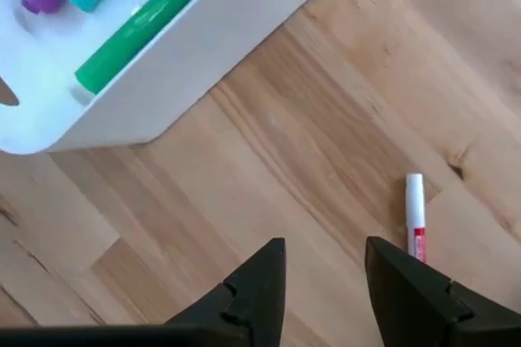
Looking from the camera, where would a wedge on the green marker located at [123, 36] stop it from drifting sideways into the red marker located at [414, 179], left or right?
right
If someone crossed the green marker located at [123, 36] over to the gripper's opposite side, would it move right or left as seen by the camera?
right
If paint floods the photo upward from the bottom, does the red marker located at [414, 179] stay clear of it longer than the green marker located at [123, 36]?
no
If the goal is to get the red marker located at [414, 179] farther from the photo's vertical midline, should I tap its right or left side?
left
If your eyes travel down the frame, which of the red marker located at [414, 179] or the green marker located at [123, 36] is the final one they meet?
the red marker
